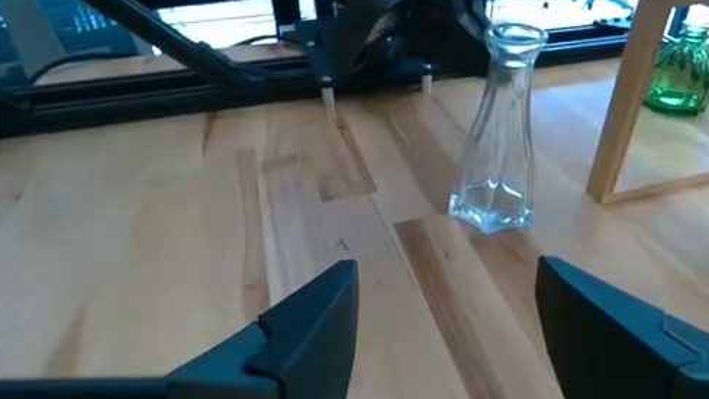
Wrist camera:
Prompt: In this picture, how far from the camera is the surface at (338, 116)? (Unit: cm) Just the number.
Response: 46.6

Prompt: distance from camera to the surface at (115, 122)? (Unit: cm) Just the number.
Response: 47.9

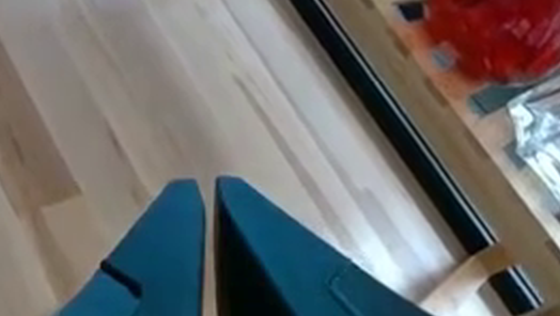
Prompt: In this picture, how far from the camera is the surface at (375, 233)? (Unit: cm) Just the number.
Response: 53.6

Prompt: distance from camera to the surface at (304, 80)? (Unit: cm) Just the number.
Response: 58.7

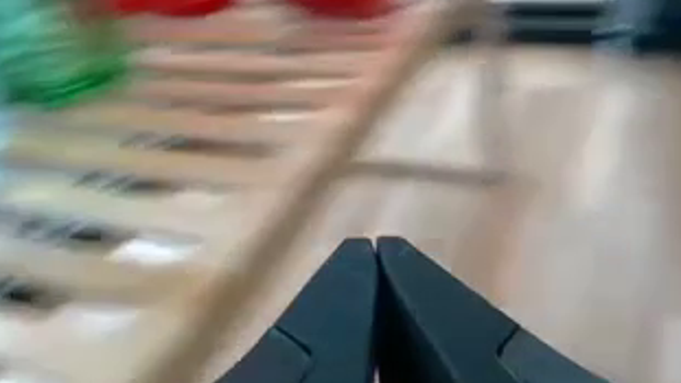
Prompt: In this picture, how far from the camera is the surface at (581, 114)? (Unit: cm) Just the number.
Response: 56.6

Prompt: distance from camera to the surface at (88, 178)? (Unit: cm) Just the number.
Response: 23.0

